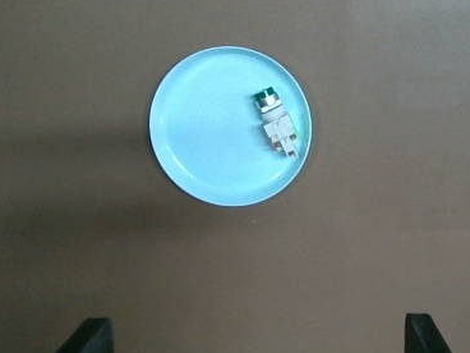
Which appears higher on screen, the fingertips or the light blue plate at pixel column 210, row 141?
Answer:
The light blue plate at pixel column 210, row 141 is higher in the image.
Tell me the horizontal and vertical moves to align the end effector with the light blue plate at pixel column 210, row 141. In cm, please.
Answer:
8.7 cm left and 2.4 cm up in the end effector's frame.
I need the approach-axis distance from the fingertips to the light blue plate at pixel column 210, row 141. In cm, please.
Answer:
Something like 41.7 cm.
